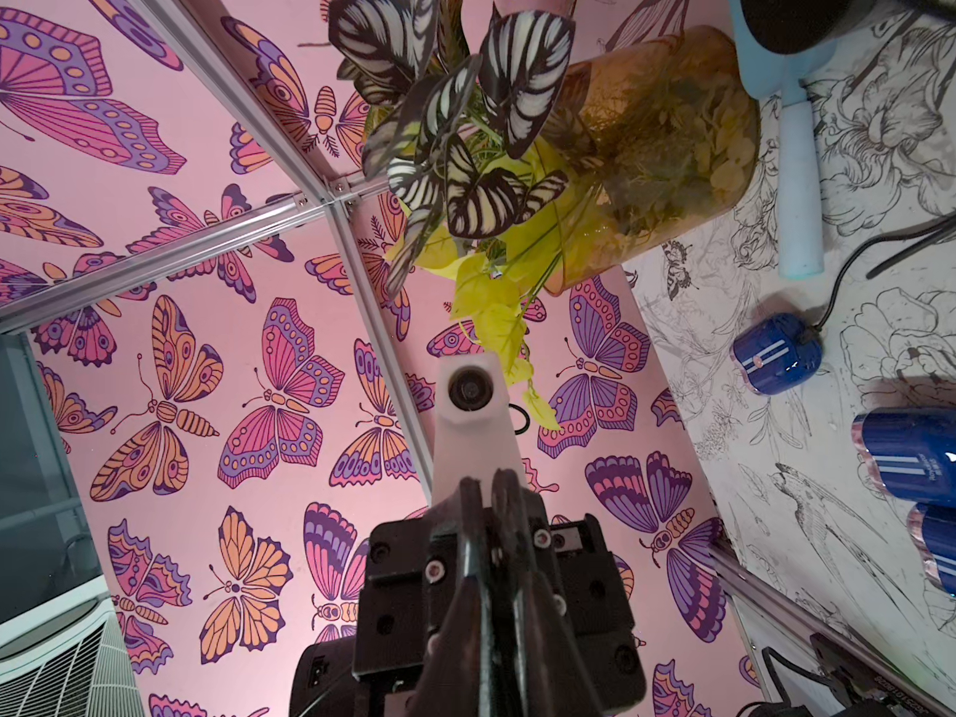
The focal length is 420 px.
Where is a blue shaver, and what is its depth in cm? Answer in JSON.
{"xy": [939, 457], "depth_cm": 23.4}
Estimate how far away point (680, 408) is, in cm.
60.1
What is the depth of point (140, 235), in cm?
63.6
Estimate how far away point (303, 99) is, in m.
0.517
